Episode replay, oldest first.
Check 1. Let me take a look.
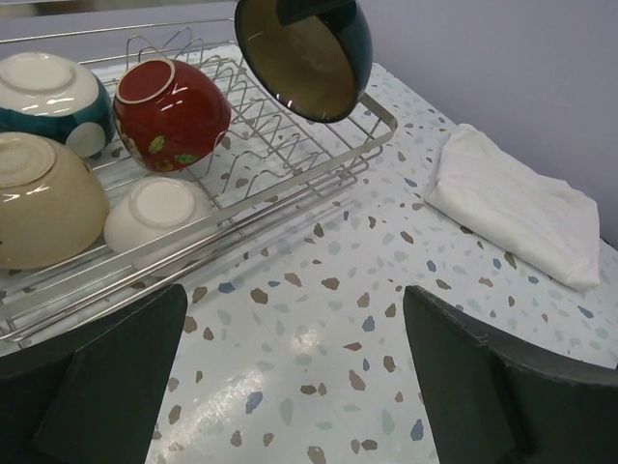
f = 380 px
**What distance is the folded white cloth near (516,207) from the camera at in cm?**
52.6 centimeters

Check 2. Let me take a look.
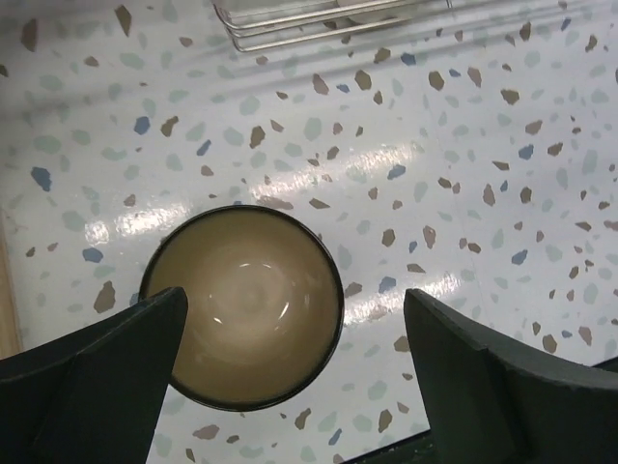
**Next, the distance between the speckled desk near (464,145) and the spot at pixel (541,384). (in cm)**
33.0 centimeters

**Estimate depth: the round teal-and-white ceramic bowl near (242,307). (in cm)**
27.9 centimeters

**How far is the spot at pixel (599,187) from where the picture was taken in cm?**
37.5 centimeters

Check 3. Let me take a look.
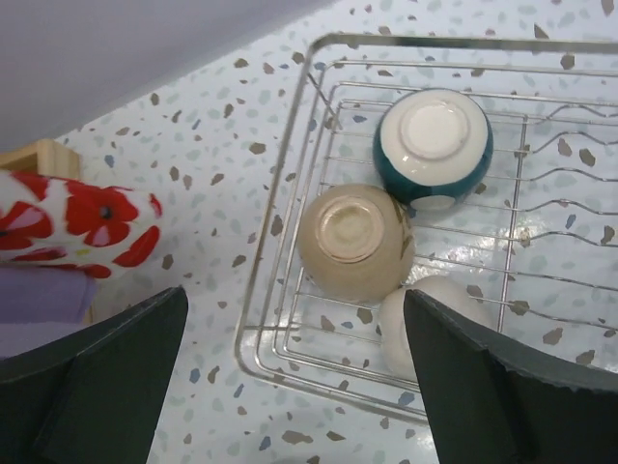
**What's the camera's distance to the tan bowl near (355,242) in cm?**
31.9 centimeters

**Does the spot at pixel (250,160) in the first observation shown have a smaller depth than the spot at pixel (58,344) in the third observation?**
no

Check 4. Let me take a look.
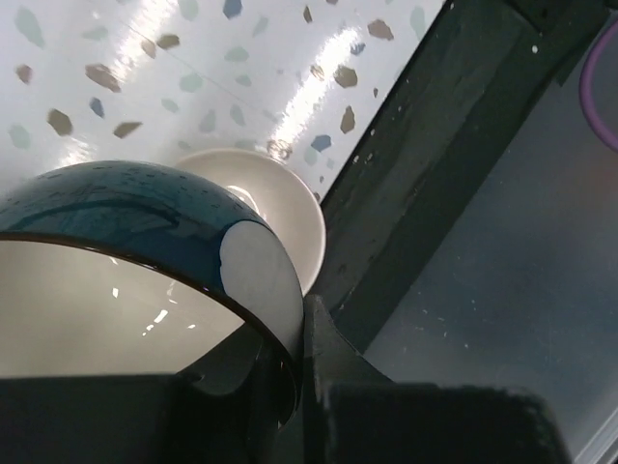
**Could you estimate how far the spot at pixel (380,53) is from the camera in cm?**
27.3 centimeters

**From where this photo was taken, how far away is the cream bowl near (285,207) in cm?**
24.8 centimeters

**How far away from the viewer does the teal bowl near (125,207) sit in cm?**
8.5 centimeters

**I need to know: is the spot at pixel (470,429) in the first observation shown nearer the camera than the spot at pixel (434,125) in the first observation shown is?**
yes

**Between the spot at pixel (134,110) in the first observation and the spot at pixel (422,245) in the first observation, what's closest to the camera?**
the spot at pixel (134,110) in the first observation

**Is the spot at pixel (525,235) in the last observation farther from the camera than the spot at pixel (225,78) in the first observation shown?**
no

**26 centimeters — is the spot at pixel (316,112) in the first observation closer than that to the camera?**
no

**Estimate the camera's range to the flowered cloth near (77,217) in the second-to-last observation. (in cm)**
26.1 centimeters

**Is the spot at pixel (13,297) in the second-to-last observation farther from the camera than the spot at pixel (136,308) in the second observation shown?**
yes

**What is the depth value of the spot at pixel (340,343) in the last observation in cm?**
9.1 centimeters

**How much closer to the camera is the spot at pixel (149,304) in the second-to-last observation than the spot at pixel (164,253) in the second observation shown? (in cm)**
10.8 centimeters

